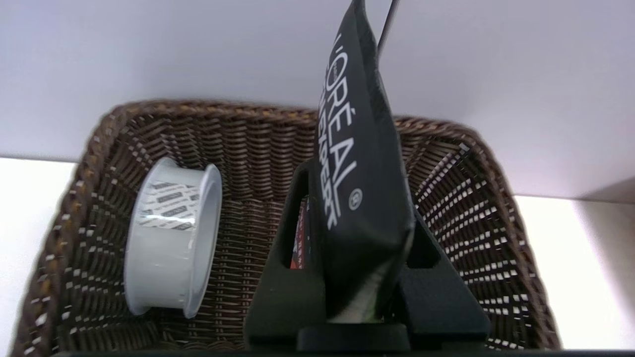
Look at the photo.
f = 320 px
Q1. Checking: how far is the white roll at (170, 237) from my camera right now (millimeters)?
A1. around 184 mm

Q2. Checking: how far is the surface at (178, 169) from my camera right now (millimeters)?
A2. around 216 mm

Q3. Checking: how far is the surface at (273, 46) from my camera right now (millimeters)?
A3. around 211 mm

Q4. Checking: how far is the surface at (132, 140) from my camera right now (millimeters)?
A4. around 240 mm

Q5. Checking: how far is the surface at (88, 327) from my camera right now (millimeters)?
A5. around 184 mm

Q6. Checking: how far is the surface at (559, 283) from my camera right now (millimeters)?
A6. around 318 mm

